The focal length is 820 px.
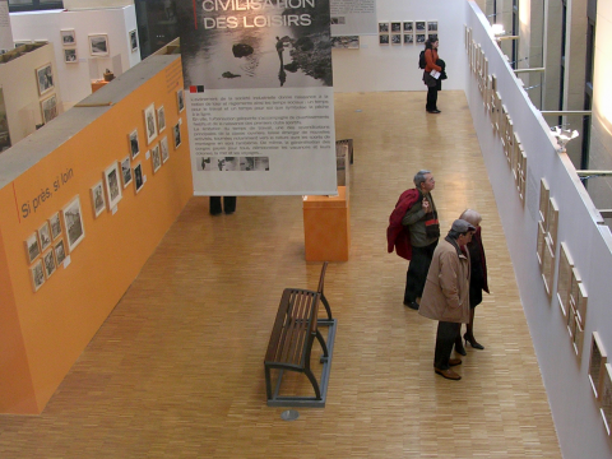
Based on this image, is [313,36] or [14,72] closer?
[313,36]

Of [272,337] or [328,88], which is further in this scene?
[272,337]

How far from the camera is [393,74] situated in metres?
21.5

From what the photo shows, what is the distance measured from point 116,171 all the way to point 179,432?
3.96m

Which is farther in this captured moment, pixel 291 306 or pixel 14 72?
pixel 14 72

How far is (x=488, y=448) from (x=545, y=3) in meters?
8.09

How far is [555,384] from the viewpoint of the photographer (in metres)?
7.31

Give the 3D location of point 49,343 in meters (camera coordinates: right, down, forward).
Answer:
(-2.61, 1.16, 8.31)

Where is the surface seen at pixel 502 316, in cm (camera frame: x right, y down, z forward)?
(224, 99, 928)

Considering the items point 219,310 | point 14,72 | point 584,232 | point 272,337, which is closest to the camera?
point 584,232

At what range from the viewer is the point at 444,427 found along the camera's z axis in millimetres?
7392

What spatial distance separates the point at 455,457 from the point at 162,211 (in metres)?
6.73

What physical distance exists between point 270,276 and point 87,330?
8.34 ft

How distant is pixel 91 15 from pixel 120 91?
38.4 ft

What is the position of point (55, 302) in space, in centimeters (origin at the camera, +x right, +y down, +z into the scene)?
(-259, 76, 848)

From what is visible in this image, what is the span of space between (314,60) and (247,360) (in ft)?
12.0

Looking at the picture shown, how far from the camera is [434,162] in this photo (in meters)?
14.8

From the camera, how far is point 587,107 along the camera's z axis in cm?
1070

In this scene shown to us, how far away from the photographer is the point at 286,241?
11870mm

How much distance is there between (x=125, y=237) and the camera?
1062 cm

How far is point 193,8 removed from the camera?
6.46 m

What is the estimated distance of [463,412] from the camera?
7.59 metres

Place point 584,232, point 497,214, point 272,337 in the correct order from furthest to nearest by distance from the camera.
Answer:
point 497,214
point 272,337
point 584,232
